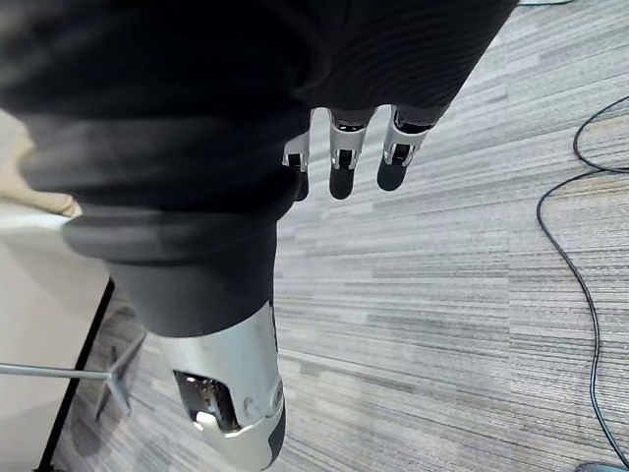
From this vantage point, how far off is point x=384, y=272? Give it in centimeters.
Looks like 69.0 centimeters.
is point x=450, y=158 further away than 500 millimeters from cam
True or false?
True.
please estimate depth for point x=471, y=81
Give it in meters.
It's about 0.736 meters away.
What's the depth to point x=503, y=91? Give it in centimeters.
About 66.9 centimeters.
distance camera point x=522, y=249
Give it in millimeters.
Approximately 536 millimeters.
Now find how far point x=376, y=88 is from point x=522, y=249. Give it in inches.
Roughly 23.7 inches.
